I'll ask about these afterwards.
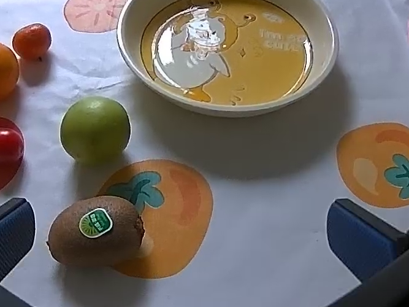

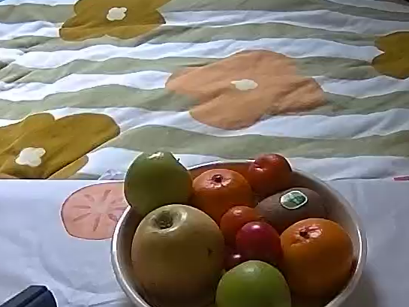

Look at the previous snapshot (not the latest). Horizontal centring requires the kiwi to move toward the right.
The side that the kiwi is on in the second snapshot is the right.
